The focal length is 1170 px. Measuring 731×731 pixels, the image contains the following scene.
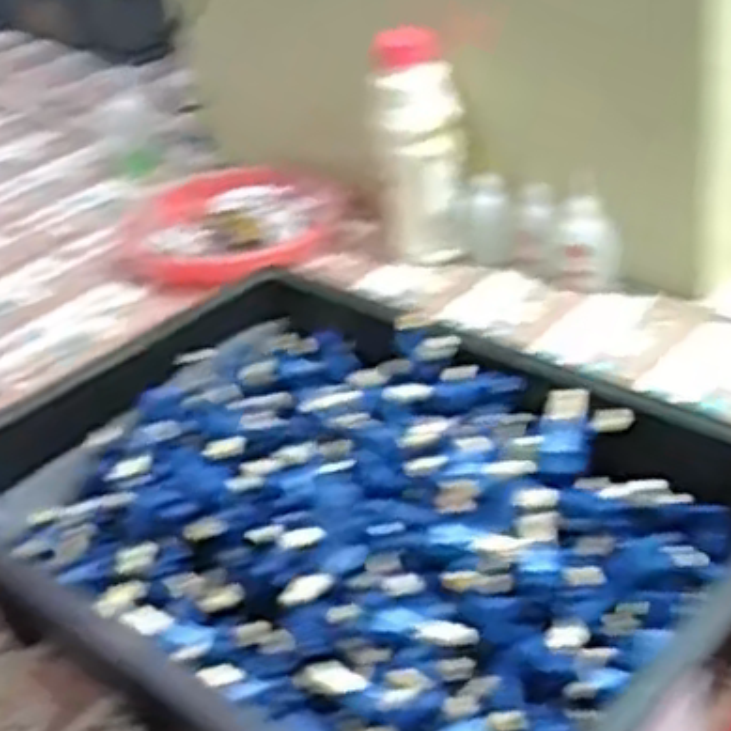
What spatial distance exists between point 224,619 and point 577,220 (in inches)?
17.65

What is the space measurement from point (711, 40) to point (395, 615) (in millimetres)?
477

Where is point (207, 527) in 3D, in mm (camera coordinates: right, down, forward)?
(-85, 87, 638)

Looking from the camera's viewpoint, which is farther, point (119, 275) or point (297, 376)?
point (119, 275)

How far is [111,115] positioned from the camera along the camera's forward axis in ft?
4.137

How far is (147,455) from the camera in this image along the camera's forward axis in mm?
721

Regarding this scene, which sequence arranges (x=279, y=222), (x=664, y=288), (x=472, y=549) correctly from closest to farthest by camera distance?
1. (x=472, y=549)
2. (x=664, y=288)
3. (x=279, y=222)

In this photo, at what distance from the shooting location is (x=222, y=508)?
0.655 meters

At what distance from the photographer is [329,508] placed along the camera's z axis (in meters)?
0.618

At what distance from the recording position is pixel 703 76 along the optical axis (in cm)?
81.6

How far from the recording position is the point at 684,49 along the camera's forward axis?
0.827m

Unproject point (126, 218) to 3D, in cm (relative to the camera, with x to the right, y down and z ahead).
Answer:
(-22.9, -14.1, 115.1)

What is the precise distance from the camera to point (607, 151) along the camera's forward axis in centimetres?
90.0

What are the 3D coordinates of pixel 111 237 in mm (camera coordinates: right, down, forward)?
(-242, -122, 1145)

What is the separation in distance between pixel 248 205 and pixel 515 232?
0.878 ft

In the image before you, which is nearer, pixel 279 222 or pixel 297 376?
pixel 297 376

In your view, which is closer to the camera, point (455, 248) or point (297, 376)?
point (297, 376)

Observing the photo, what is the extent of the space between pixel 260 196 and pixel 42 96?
0.522 metres

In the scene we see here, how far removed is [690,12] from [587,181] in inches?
5.97

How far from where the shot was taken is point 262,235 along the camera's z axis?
105.0cm

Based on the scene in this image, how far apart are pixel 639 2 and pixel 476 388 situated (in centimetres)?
34.7

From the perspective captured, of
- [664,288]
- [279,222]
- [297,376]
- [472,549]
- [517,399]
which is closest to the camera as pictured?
[472,549]

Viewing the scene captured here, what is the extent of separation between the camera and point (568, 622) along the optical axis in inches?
22.20
